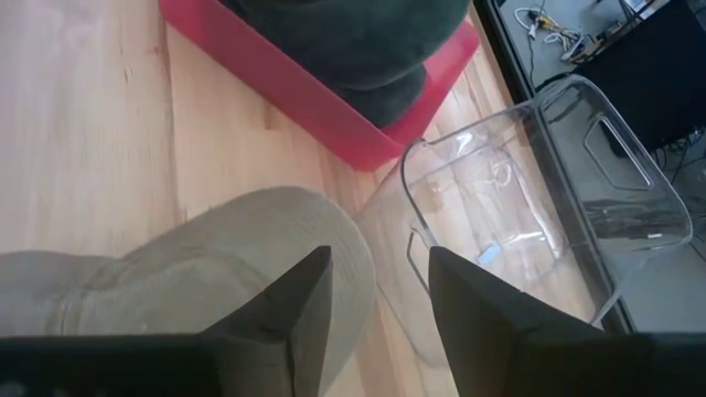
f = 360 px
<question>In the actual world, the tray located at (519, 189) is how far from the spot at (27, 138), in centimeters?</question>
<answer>The tray located at (519, 189) and the spot at (27, 138) sit about 43.3 cm from each other.</answer>
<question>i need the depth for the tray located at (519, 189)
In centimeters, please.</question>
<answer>Seen from the camera, the tray located at (519, 189) lies at a depth of 39.6 cm.</answer>
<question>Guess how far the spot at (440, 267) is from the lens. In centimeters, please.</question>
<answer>From the lens, the spot at (440, 267) is about 9.3 cm away.</answer>
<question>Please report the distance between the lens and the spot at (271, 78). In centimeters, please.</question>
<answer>The camera is separated from the spot at (271, 78) by 28.6 cm.</answer>
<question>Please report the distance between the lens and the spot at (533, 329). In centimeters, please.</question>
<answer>From the lens, the spot at (533, 329) is about 6.0 cm away.</answer>
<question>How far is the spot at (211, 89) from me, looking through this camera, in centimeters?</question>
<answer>Seen from the camera, the spot at (211, 89) lies at a depth of 29.6 cm.</answer>
